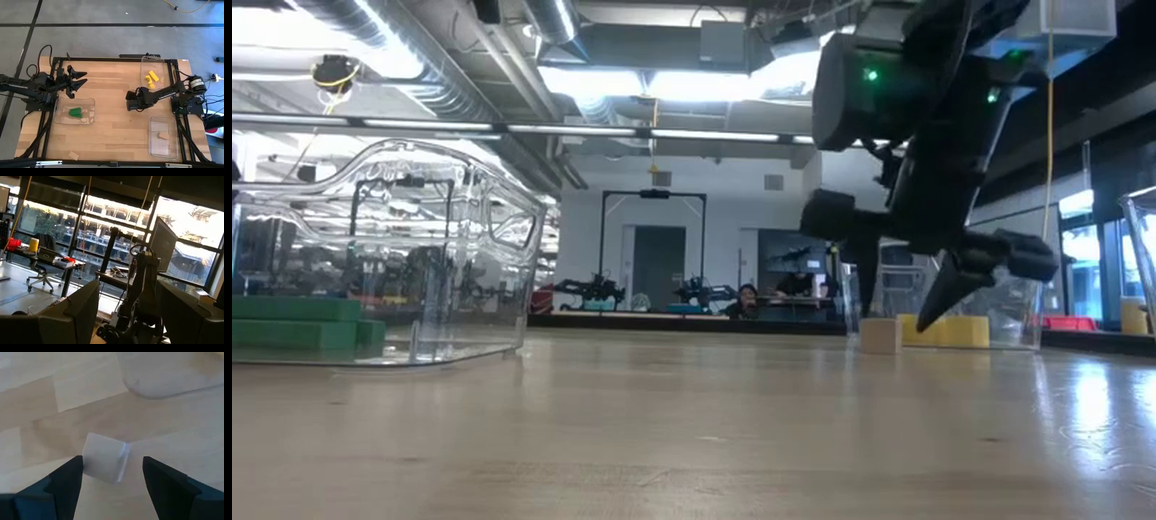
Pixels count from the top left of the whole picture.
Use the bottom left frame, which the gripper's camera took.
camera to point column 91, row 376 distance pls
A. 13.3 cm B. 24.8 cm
A
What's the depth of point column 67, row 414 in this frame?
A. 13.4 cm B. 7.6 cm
A
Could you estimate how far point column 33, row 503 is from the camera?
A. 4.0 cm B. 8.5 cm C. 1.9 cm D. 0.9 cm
A
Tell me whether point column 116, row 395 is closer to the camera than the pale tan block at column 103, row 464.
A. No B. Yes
A
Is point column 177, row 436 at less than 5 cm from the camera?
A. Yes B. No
B
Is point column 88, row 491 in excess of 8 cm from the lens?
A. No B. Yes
B
